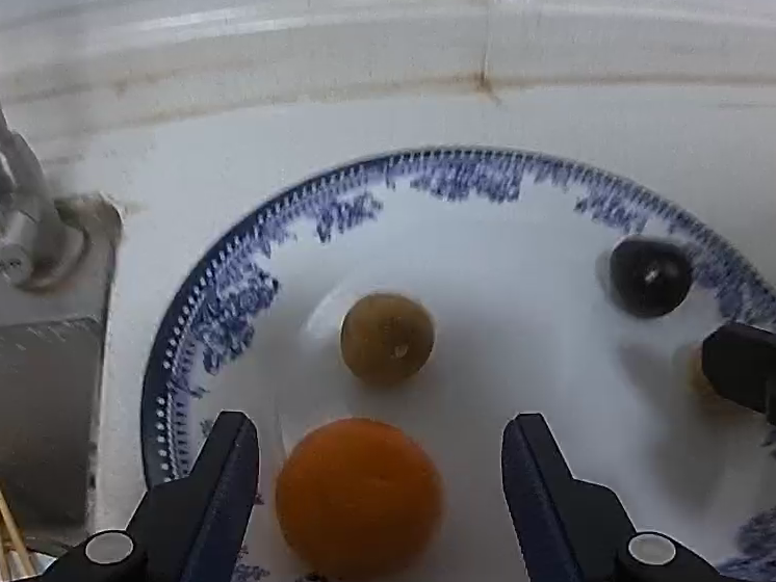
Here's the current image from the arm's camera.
If the orange at (x=359, y=512) is struck on the side facing away from the dark plum, which way does it get knocked from the camera's view, right or left?
A: right B: left
A

If the brown round fruit at (x=388, y=338) tows the dark plum behind it, which way is the pair heading in the image, left or right?
A: right B: left
B

Which is safer from a crop that removes the bottom part of the photo, the dark plum or the orange at (x=359, y=512)?
A: the dark plum B: the orange
A

